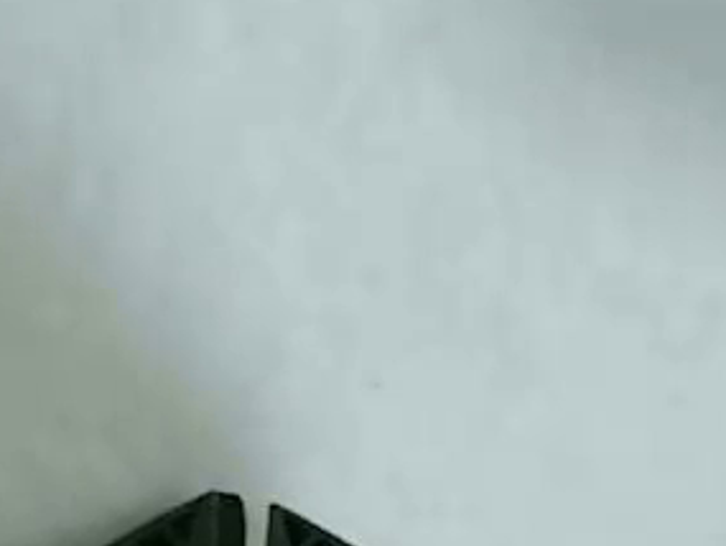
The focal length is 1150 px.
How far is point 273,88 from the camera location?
12.9cm

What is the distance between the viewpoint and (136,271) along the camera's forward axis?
125mm

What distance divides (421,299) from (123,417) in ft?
0.119

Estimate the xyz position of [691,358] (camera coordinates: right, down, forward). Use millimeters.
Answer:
(39, 10, 138)

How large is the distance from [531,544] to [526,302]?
28 millimetres

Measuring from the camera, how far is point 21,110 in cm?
12.4

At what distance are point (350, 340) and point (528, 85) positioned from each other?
0.117 feet

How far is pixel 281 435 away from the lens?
128 mm

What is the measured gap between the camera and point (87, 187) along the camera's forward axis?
125 millimetres

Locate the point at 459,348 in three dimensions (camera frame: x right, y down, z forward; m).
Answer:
(0.011, 0.009, 0.133)

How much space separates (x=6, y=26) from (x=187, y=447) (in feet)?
0.161

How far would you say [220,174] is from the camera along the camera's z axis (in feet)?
0.419

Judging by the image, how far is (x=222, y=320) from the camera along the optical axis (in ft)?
0.417

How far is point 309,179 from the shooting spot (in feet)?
0.426

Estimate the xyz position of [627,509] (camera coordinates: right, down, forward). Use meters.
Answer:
(0.031, 0.028, 0.136)

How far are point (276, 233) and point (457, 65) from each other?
0.028m

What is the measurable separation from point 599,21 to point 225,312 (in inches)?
2.16

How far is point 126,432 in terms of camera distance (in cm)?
12.5
